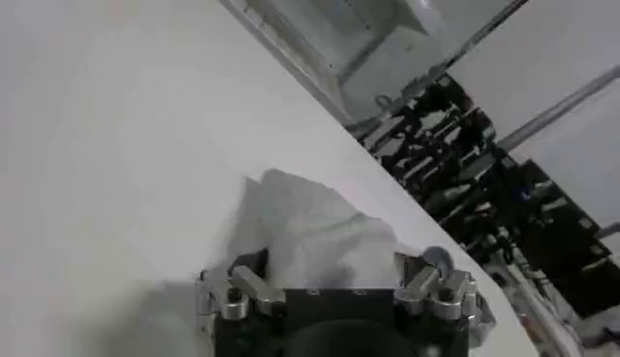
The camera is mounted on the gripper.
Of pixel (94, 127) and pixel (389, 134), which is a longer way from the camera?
pixel (389, 134)

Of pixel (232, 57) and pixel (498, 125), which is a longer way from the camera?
pixel (498, 125)

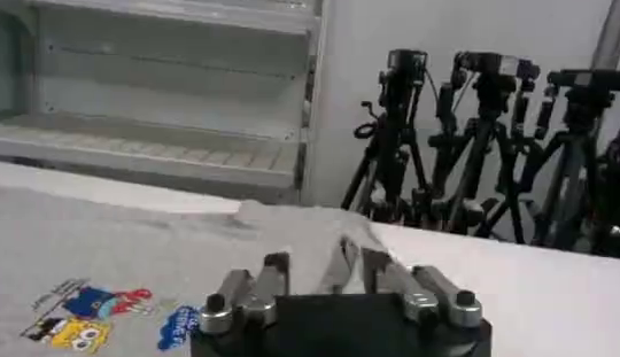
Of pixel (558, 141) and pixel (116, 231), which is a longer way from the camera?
pixel (558, 141)

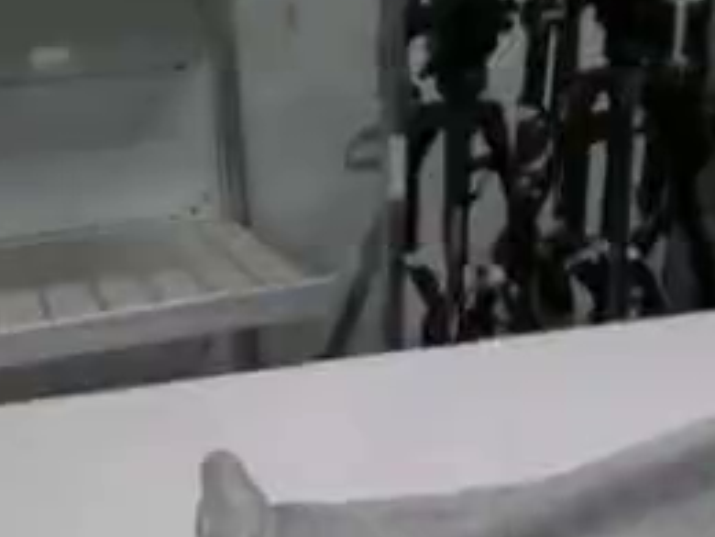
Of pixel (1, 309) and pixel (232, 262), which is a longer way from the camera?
pixel (232, 262)

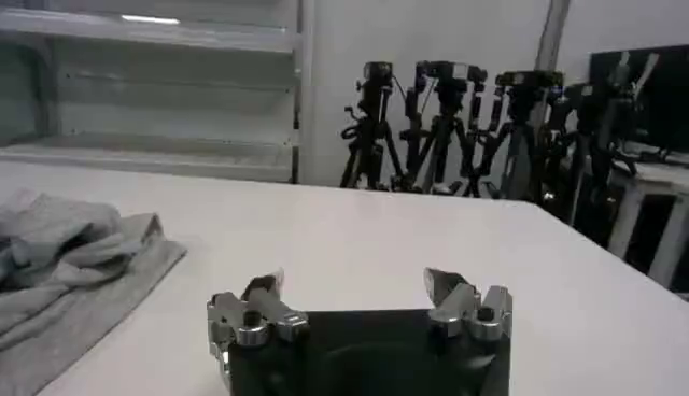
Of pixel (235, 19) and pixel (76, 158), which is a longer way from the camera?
pixel (235, 19)

